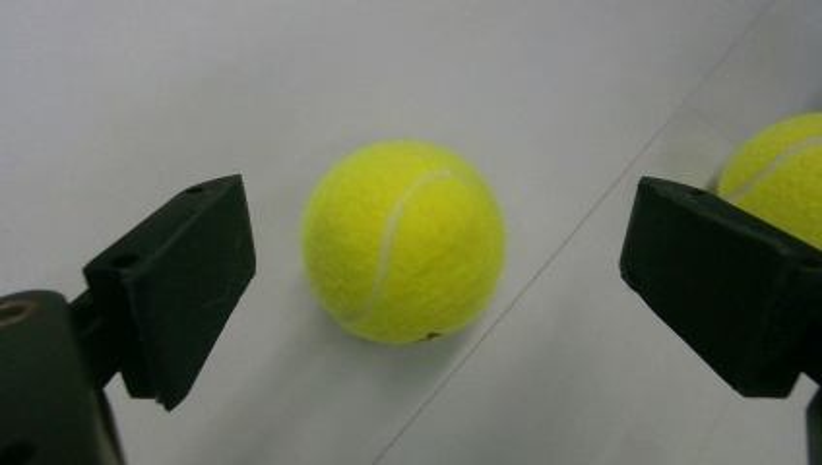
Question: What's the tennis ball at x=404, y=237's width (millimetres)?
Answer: 60 mm

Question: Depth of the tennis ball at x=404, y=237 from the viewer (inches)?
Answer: 4.3 in

